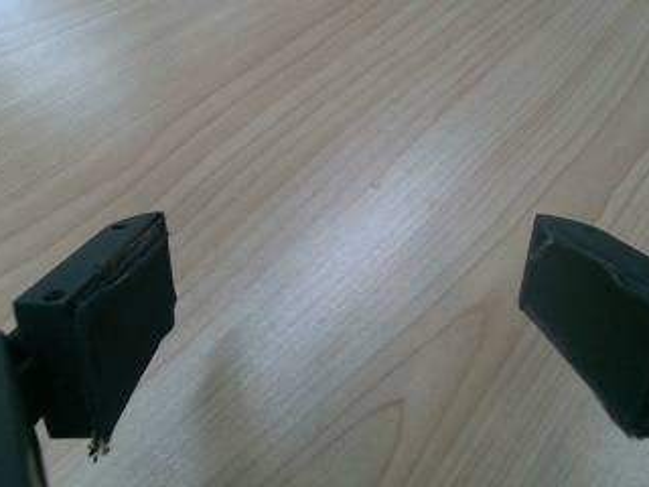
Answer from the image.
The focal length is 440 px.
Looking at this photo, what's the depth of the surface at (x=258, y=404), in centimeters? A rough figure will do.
About 12 cm.

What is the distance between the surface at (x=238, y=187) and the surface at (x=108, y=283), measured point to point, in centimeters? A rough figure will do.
About 9 cm.

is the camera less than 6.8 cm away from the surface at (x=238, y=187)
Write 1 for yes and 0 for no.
0

